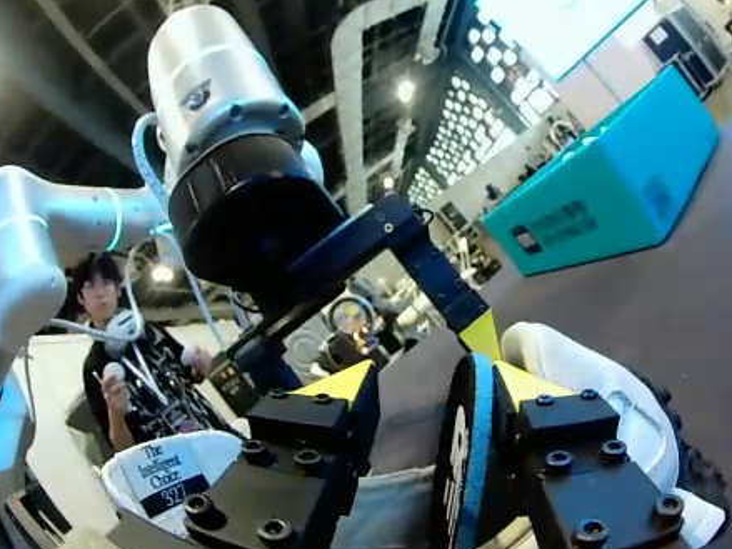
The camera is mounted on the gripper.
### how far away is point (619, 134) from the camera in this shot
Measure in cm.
28.6 centimeters

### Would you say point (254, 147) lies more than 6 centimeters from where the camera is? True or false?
true

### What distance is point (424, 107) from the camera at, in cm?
677.2 centimeters

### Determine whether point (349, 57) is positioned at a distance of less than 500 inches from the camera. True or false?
true

